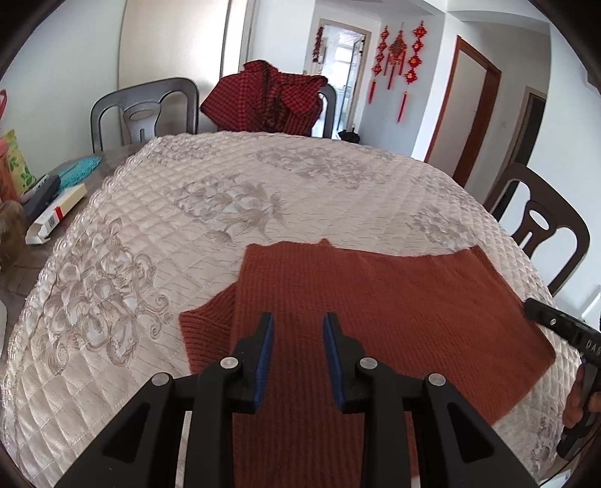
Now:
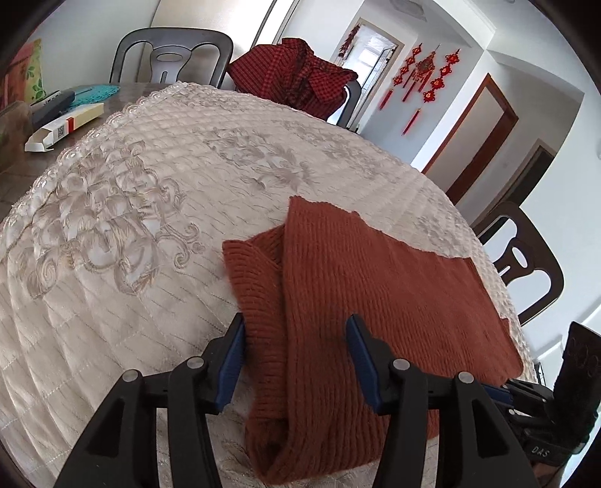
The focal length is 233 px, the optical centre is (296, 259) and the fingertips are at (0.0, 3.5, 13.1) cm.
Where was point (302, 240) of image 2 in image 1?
[253, 293]
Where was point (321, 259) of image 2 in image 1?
[270, 310]
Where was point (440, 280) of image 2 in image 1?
[436, 286]
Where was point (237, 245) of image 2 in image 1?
[186, 319]
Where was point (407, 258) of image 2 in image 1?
[390, 272]
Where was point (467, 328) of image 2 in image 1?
[474, 332]
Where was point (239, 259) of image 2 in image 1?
[188, 332]
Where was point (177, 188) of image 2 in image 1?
[149, 261]
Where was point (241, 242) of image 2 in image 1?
[190, 315]
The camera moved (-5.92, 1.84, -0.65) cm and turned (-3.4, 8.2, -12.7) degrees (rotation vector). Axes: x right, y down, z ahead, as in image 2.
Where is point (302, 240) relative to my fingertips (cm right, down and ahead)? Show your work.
In image 1: (253, 293)
Lens distortion: small
With the camera's turn undone = (253, 293) rotated by (3.4, -8.2, 12.7) degrees = (213, 266)
Disparity in x = 213 - 302 = -89 px
Pixels from centre = 213 - 296 = -83 px
Depth = (focal length * move right - pixels from centre * move ahead) / disparity = (233 * (-5.92) - (-83) * (-0.65)) / (-89) = (-1379.36 - 53.95) / (-89) = -1433.31 / (-89) = 16.1 cm
Right of the camera = (x - centre x) * depth / focal length = (302 - 296) * 16.1 / 233 = 0.4 cm
Down from the camera = (y - centre y) * depth / focal length = (240 - 259) * 16.1 / 233 = -1.3 cm
Offset = (right, down, depth) - fingertips = (0.4, -1.3, 16.1) - (0.0, 3.5, 13.1) = (0.4, -4.8, 3.0) cm
If I closed now, would that point be between the fingertips? no
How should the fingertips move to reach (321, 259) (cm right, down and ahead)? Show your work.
In image 1: (270, 310)
Lens distortion: small
With the camera's turn undone = (270, 310) rotated by (3.4, -8.2, 12.7) degrees = (227, 286)
Disparity in x = 227 - 321 = -94 px
Pixels from centre = 227 - 296 = -69 px
Depth = (focal length * move right - pixels from centre * move ahead) / disparity = (233 * (-5.92) - (-69) * (-0.65)) / (-94) = (-1379.36 - 44.85) / (-94) = -1424.21 / (-94) = 15.2 cm
Right of the camera = (x - centre x) * depth / focal length = (321 - 296) * 15.2 / 233 = 1.6 cm
Down from the camera = (y - centre y) * depth / focal length = (259 - 259) * 15.2 / 233 = 0.0 cm
Offset = (right, down, depth) - fingertips = (1.6, 0.0, 15.2) - (0.0, 3.5, 13.1) = (1.6, -3.5, 2.1) cm
If I closed now, would that point be between the fingertips? no
